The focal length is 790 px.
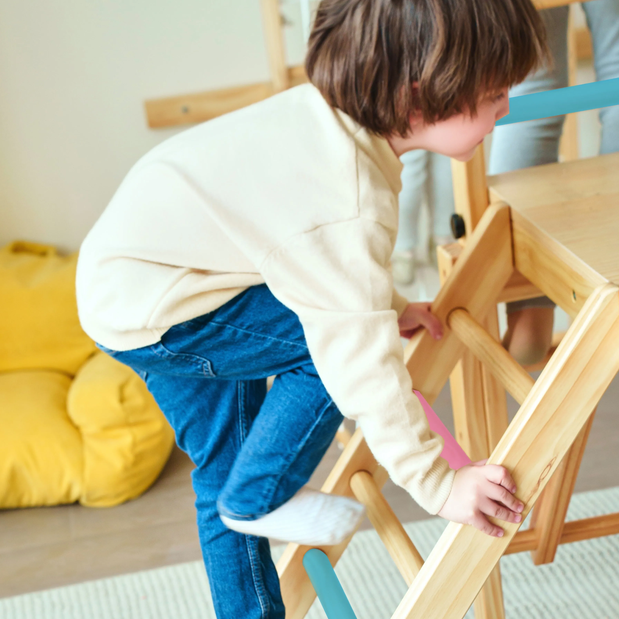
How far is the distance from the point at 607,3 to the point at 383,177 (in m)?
0.62

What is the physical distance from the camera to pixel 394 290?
841 millimetres

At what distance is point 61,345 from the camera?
6.48 ft

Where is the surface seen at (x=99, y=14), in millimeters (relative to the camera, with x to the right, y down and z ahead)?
(-536, -754, 2012)

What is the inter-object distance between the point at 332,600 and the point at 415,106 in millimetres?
523

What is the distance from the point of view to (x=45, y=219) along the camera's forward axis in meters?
2.17

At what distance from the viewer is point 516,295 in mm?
1091

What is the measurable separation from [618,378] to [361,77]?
159 cm

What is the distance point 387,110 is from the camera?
71 cm

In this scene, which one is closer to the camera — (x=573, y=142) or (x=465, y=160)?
(x=465, y=160)

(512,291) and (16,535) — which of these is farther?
(16,535)

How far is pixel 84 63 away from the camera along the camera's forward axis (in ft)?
6.73

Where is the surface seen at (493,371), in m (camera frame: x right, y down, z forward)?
(0.21, 0.07, 0.87)

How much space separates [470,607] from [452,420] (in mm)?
1014

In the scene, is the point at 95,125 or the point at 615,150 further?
the point at 95,125

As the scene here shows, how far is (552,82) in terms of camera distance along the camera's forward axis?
1174mm

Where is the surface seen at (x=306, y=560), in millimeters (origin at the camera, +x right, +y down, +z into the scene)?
(-3, 295, 929)

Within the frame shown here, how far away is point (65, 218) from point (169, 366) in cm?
151

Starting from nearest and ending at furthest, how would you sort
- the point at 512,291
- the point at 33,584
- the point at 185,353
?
the point at 185,353, the point at 512,291, the point at 33,584

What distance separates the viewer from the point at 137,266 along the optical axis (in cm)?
76

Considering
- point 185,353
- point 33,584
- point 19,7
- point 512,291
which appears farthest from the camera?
point 19,7

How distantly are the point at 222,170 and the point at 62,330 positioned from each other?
4.47 ft

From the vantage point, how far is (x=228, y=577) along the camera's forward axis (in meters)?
0.84
